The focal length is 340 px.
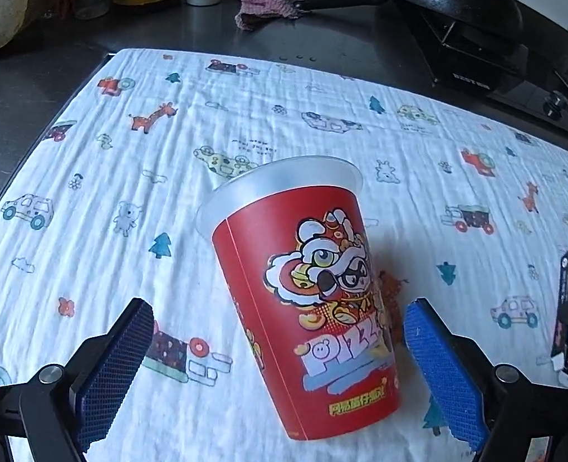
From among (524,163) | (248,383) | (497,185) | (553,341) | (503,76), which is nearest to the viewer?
(248,383)

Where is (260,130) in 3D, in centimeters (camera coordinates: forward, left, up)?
(28.1, 1.9, 8.5)

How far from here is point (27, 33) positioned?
1.209 ft

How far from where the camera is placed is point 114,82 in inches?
11.74

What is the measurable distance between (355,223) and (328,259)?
1.00 inches

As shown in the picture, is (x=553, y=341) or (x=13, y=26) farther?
(x=13, y=26)

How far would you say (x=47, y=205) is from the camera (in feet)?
0.692

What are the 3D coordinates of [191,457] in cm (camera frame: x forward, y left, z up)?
(14.4, 4.6, -11.7)

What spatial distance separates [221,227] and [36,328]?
138mm

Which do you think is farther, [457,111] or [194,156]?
[457,111]

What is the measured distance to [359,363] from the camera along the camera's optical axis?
0.127 m

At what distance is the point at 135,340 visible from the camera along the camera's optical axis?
98mm

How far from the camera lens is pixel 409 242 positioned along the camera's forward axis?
0.779 ft

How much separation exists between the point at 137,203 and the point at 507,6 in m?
0.691

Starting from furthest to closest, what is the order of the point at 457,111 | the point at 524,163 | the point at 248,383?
the point at 457,111 > the point at 524,163 > the point at 248,383

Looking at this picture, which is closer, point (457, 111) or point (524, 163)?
point (524, 163)

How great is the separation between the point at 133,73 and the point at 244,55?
0.443ft

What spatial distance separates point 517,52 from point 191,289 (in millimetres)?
700

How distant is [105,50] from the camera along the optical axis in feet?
1.149

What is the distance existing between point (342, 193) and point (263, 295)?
0.056 m

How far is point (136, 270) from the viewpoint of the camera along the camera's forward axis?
19.8 cm

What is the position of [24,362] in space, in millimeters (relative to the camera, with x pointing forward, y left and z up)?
(150, 153, -81)

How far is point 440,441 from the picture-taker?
0.160 m
